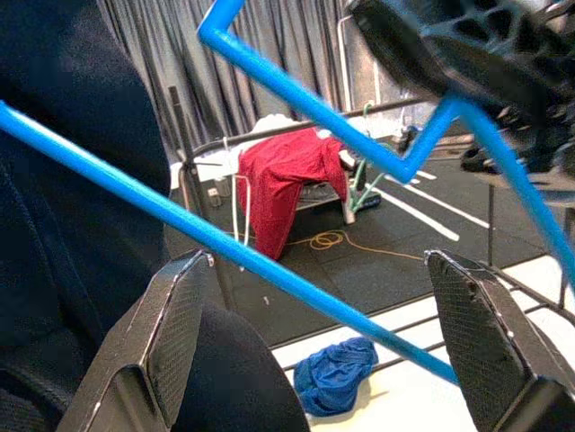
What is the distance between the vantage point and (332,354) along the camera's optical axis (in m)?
0.977

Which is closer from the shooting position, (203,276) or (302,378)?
(203,276)

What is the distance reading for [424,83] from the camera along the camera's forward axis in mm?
100

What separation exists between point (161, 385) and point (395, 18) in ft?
0.327

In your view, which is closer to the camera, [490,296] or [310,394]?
[490,296]

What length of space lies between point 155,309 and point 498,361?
70 mm

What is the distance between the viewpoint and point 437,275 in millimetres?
103

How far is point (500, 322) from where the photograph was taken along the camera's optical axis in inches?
2.85

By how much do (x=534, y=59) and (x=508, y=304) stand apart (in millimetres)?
70

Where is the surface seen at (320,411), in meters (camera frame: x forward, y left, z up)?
(0.952, -0.082, -0.521)

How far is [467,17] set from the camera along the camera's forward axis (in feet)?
0.312

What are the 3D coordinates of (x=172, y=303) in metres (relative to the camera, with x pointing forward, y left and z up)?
(0.079, 0.025, -0.019)

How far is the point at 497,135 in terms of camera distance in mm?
107

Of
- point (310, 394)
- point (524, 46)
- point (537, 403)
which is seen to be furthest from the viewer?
point (310, 394)

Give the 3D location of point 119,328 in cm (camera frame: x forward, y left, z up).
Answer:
(7.2, 3.4, -2.3)

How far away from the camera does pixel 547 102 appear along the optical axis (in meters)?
0.106

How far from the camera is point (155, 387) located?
69 mm

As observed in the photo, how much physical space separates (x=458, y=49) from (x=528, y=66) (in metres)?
0.024

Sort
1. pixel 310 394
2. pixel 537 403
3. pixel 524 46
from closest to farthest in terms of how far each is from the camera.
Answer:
pixel 537 403
pixel 524 46
pixel 310 394

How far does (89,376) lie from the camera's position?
0.063 metres

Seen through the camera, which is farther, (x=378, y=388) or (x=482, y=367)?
(x=378, y=388)

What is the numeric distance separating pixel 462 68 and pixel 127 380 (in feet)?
0.343

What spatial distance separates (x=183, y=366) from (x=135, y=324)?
18mm
